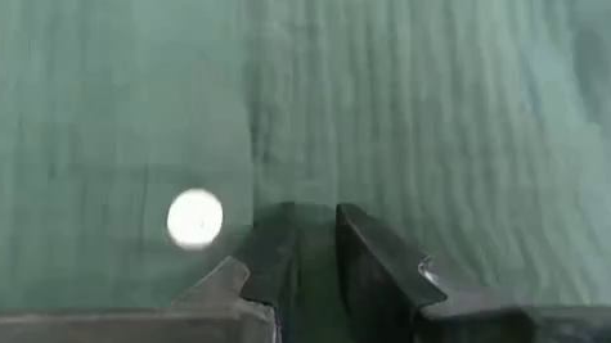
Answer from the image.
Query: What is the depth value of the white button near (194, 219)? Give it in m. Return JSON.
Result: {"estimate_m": 0.111}
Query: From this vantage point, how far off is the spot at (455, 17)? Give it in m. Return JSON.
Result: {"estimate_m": 0.129}
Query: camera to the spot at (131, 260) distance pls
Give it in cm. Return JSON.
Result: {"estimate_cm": 10.9}
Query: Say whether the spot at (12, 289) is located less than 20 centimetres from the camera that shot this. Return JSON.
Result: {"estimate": true}
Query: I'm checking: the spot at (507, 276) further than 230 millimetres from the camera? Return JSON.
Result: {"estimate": false}
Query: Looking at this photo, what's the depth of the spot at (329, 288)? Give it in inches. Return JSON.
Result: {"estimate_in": 4.3}
